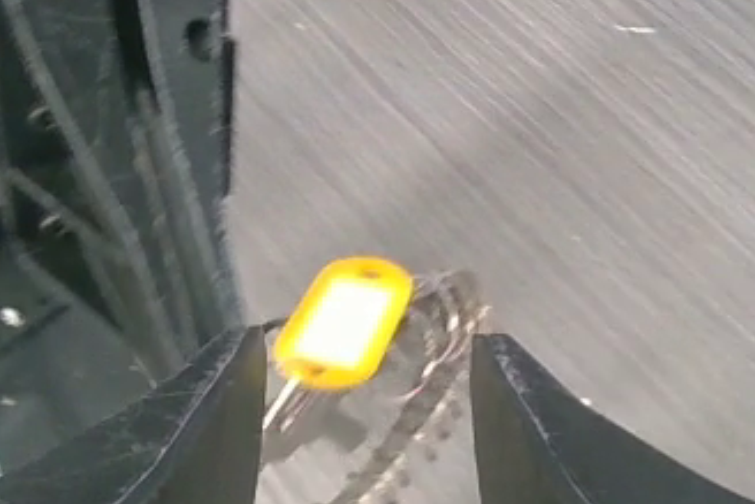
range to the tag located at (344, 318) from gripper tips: 4 cm
